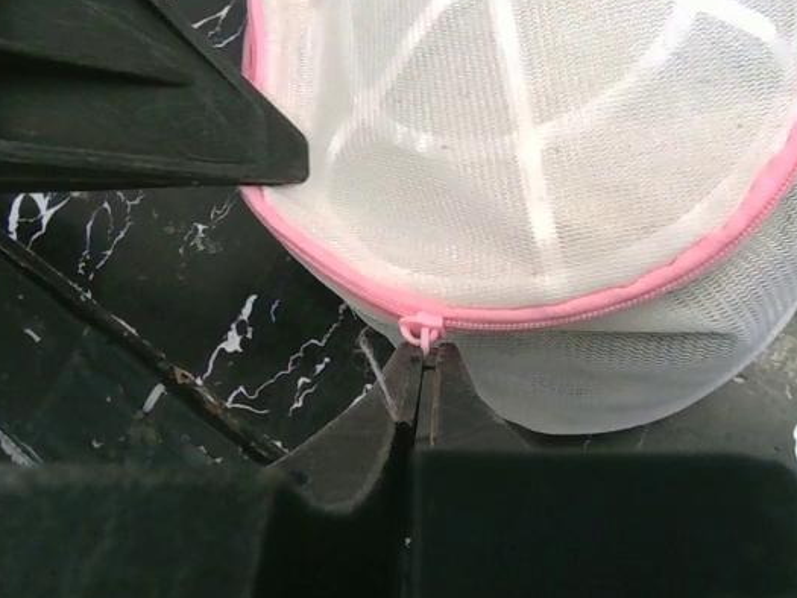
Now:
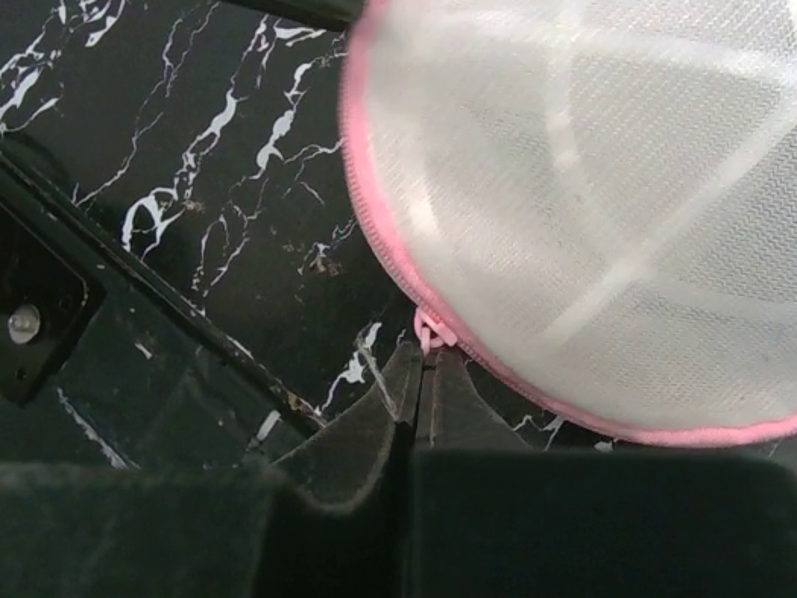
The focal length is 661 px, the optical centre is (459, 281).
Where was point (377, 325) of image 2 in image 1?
[253, 297]
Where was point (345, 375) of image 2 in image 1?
[223, 346]
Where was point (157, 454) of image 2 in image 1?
[47, 433]
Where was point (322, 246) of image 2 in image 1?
[201, 226]
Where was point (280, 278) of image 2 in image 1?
[162, 258]
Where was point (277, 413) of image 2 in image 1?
[162, 386]
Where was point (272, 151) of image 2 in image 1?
hidden
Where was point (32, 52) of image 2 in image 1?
out of view
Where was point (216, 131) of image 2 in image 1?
hidden
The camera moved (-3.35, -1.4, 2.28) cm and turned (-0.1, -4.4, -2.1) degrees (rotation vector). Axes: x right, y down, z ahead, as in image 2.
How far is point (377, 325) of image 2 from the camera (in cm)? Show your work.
In image 1: (253, 297)
Lens distortion: small
Corrected for the turn = (253, 297) rotated by (0.1, 4.4, 2.1) degrees = (307, 289)
Parallax in x = 307 - 377 = -70 px
Pixels from centre = 307 - 459 = -152 px
Depth = (focal length * move right - pixels from centre * move ahead) / parallax = (661 * (-3.35) - (-152) * 2.28) / (-70) = (-2214.35 - (-346.56)) / (-70) = -1867.79 / (-70) = 26.7 cm
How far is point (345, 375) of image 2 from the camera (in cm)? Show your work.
In image 1: (223, 346)
Lens distortion: small
Corrected for the turn = (223, 346) rotated by (0.1, 4.4, 2.1) degrees = (277, 336)
Parallax in x = 277 - 345 = -68 px
Pixels from centre = 277 - 459 = -182 px
Depth = (focal length * move right - pixels from centre * move ahead) / parallax = (661 * (-3.35) - (-182) * 2.28) / (-68) = (-2214.35 - (-414.96)) / (-68) = -1799.39 / (-68) = 26.5 cm
